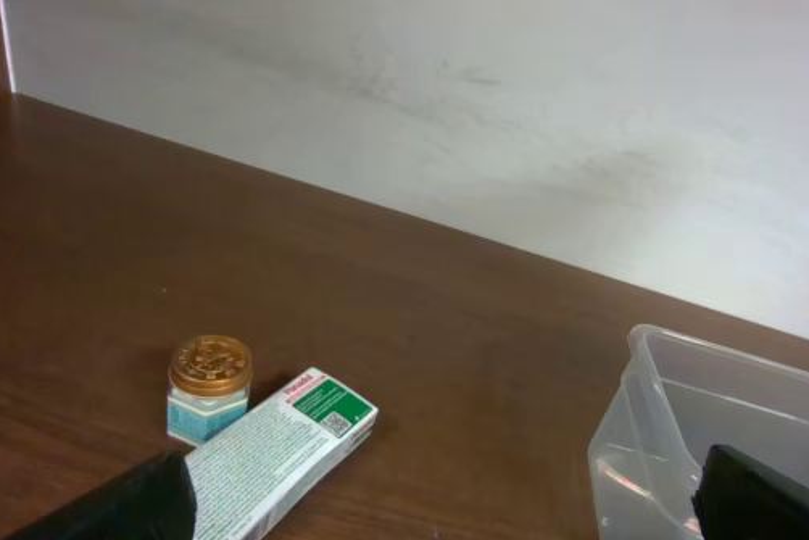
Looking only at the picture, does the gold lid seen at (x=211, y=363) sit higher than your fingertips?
Yes.
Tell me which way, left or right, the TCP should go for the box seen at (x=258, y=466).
My answer: left.
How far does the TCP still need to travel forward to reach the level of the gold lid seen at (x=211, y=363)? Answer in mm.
151 mm in the pointing direction.
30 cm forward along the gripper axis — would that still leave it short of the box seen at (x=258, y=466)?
No
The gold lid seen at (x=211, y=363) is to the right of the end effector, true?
No
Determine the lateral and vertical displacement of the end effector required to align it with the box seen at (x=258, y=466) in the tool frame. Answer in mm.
To line the gripper up with the box seen at (x=258, y=466) in its own frame, it should move 91 mm to the left and 112 mm down.
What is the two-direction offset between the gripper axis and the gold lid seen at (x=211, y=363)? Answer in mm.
Move 122 mm to the left and 78 mm down.
